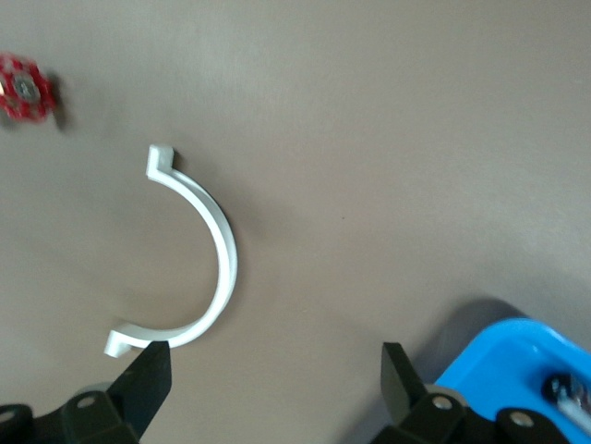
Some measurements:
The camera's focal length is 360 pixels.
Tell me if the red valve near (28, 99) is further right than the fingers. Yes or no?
No
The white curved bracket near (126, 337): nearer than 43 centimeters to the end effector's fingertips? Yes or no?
Yes
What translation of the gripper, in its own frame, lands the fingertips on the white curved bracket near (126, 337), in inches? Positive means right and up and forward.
[-5.8, -2.1, 6.2]
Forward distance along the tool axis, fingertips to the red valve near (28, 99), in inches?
5.5
